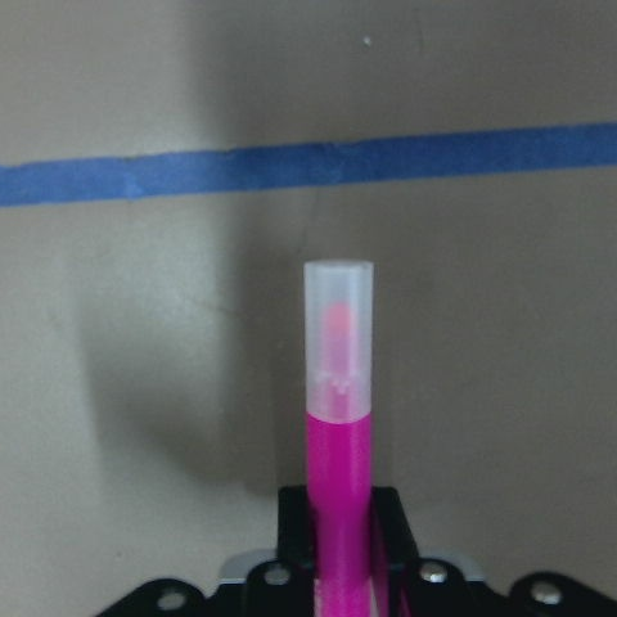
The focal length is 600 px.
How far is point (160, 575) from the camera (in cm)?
17.3
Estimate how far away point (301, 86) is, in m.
0.14
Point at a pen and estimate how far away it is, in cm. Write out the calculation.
Location: (337, 286)
Edge pixels: (307, 438), (369, 438)
Size in pixels = 369 − 307 = 62 px
Physical size ≈ 1.5 cm
Distance from the camera = focal length × physical size ÷ size in pixels = 600 × 1.5 ÷ 62 = 14.5 cm
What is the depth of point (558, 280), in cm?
15.2
